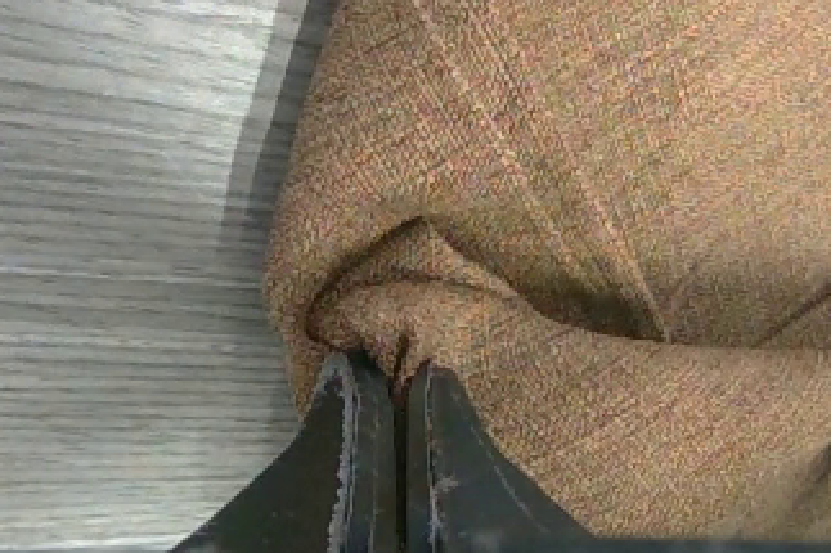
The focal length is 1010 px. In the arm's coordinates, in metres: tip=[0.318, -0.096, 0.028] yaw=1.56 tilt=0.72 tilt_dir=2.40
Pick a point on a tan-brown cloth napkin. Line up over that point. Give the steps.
Tan-brown cloth napkin: pixel (752, 45)
Going straight down, the gripper lands at: (348, 342)
Gap right in the image ≈ 0.082 m
Gap up in the image ≈ 0.042 m
Image right, in the arm's axes = (cos(yaw), sin(yaw)) = (cos(1.56), sin(1.56)) = (0.011, 1.000)
Image up, in the arm's axes = (-sin(yaw), cos(yaw)) = (-1.000, 0.011)
Move = gap right * image right + gap up * image up = 0.082 * (0.011, 1.000) + 0.042 * (-1.000, 0.011) = (-0.041, 0.082) m
Target = tip + move = (0.318, -0.096) + (-0.041, 0.082) = (0.277, -0.014) m
Distance to move = sqrt((-0.041)^2 + 0.082^2) = 0.092 m
Lined up before the move (within 0.02 m)? 0.092 >= 0.02, so no
